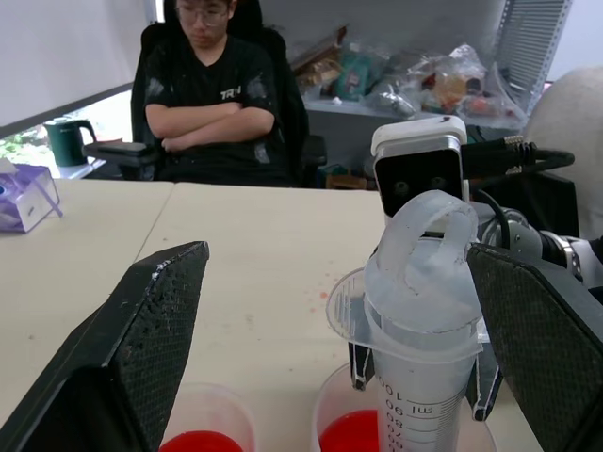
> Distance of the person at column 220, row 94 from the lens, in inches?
approx. 42.6in
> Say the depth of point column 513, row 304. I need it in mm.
approx. 79mm
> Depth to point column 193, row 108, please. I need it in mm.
approx. 1071mm
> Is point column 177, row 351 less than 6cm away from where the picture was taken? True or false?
false
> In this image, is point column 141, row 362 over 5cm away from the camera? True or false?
true
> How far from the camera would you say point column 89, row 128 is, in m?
approx. 1.420m
